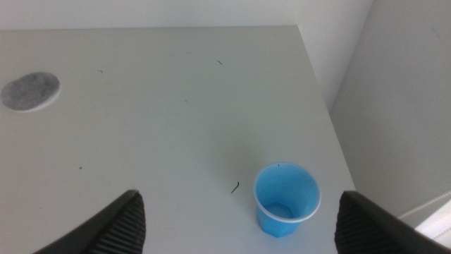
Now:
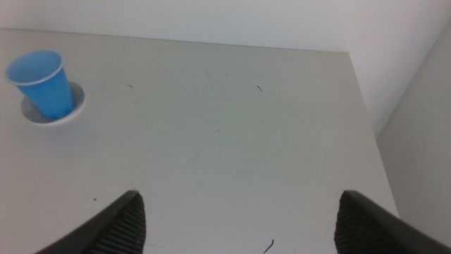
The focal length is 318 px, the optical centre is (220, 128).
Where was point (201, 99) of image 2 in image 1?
[167, 76]
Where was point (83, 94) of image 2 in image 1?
[58, 82]
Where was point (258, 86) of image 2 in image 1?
[218, 61]
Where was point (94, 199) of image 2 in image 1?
[80, 167]
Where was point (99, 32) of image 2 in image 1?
[66, 26]
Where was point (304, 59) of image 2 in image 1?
[257, 34]
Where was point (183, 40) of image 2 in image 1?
[146, 26]
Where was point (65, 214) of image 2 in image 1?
[55, 183]
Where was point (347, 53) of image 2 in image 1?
[296, 26]
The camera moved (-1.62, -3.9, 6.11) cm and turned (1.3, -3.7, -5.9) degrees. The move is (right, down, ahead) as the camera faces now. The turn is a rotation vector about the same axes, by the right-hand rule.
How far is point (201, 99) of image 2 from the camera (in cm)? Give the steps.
In image 1: (167, 76)
Lens distortion: small
With the camera's turn undone = (167, 76) rotated by (-1.3, 3.7, 5.9) degrees = (193, 80)
Disparity in y = 80 - 99 = -19 px
Pixels from centre = 80 - 128 = -48 px
Depth = (focal length × move down - pixels from centre × move ahead) / disparity = (318 × (-3.9) - (-48) × 6.11) / (-19) = (-1240.2 - (-293.28)) / (-19) = -946.92 / (-19) = 49.8 cm
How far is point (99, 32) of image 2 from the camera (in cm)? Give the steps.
In image 1: (66, 26)
Lens distortion: small
With the camera's turn undone = (66, 26) rotated by (-1.3, 3.7, 5.9) degrees = (102, 23)
Disparity in y = 23 - 32 = -9 px, too small to triangulate
Depth ≈ 60.0 cm
